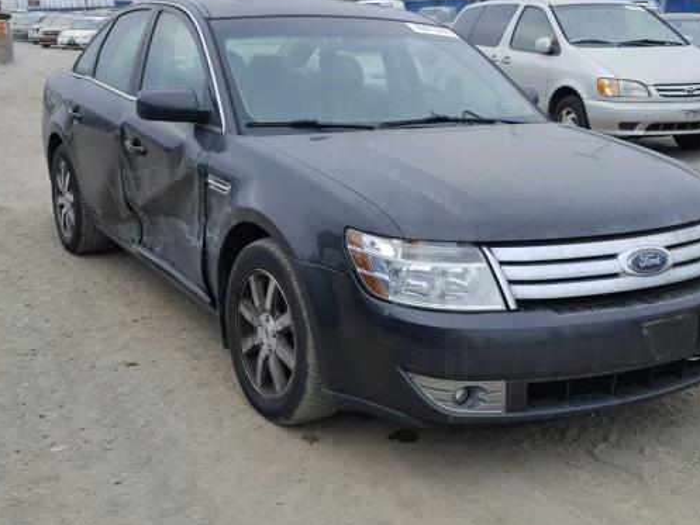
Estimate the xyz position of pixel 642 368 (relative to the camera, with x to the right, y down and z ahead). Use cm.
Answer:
(99, 36, 328)

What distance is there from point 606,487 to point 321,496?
3.20ft

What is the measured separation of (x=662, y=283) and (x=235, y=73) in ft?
6.88

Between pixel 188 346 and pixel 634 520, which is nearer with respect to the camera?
pixel 634 520

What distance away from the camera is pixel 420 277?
320 centimetres

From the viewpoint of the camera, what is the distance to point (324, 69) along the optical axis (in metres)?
4.48

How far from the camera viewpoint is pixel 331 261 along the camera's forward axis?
3.35 m

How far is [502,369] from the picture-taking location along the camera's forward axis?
3133 mm

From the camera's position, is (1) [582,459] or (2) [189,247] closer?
(1) [582,459]

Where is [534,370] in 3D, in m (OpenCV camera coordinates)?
(0.60, 0.35, 3.14)

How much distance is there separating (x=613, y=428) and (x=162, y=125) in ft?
8.14

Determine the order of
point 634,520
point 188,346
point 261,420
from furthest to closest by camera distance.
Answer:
point 188,346 → point 261,420 → point 634,520

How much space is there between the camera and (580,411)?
3271 millimetres

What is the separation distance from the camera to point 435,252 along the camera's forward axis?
126 inches

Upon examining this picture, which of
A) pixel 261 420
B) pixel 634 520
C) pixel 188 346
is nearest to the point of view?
pixel 634 520

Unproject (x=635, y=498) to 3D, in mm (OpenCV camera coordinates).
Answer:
(959, 794, 3256)

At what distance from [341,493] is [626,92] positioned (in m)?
7.42

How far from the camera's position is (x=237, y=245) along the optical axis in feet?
13.2

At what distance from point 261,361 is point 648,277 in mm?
1512

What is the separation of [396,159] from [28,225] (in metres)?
4.41

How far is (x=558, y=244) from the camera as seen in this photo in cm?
321

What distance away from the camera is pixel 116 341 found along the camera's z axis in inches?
192

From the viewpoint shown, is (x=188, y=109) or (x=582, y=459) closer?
(x=582, y=459)
